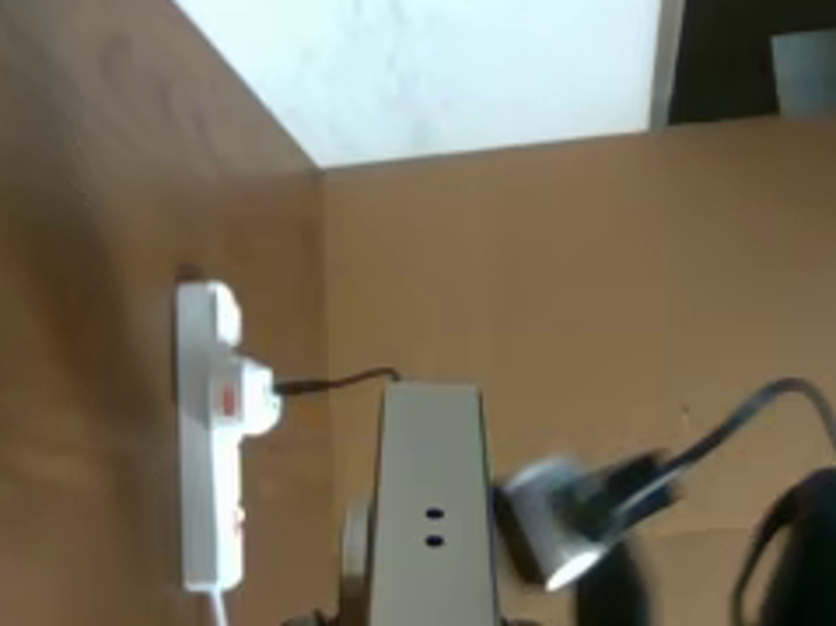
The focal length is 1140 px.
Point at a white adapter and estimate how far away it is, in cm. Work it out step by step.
Pixel: (225, 386)
Edges: (225, 287), (236, 584)
Apparent size = √((236 - 225)² + (584 - 287)²) = 297 px
Physical size ≈ 20.5 cm
Depth = focal length × physical size / apparent size = 1140 × 20.5 / 297 = 78.7 cm
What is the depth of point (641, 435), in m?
1.121
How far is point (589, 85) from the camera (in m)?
1.078
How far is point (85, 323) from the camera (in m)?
0.648
